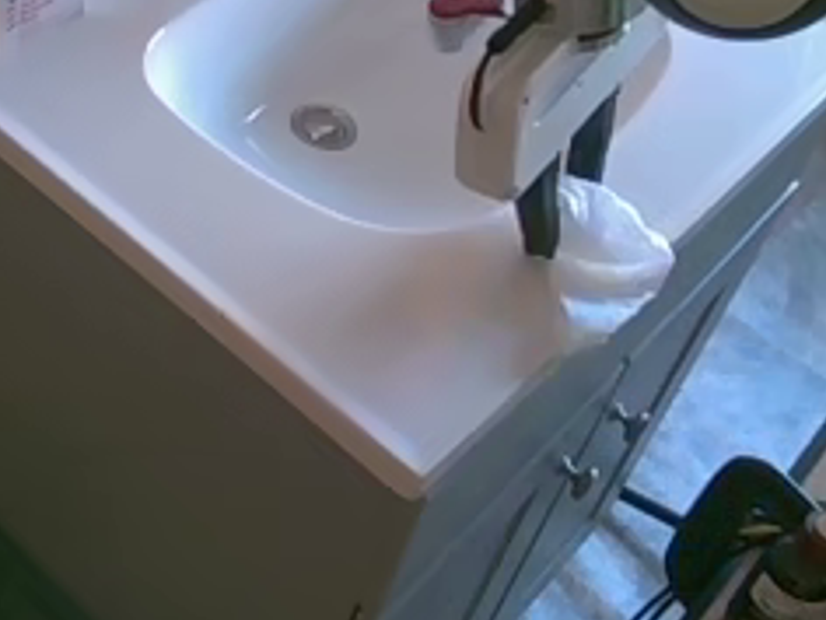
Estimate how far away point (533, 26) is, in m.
0.715
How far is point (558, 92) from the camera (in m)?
0.743
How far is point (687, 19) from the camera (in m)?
0.601
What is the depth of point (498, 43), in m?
0.698
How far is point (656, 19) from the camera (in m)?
0.817
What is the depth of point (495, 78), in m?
0.703
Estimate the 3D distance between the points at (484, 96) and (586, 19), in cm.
6.9
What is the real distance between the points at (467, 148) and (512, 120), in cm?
3.4
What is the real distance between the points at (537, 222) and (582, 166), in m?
0.064
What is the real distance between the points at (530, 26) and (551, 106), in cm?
5.0
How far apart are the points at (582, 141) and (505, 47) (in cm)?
17.0
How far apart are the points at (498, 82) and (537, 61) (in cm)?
2.5
